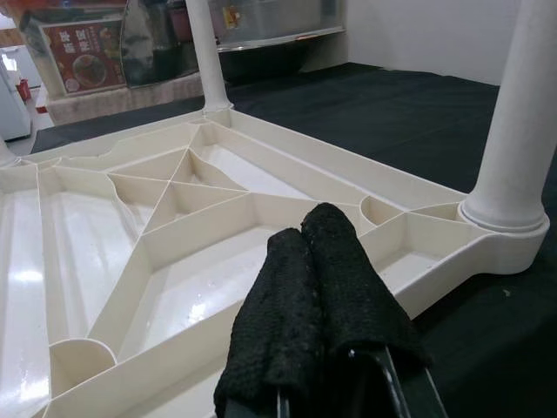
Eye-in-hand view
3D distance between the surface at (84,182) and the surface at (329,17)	788 mm
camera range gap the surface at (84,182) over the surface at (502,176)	162 mm
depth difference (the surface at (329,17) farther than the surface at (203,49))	387 mm
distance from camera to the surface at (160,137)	488 mm
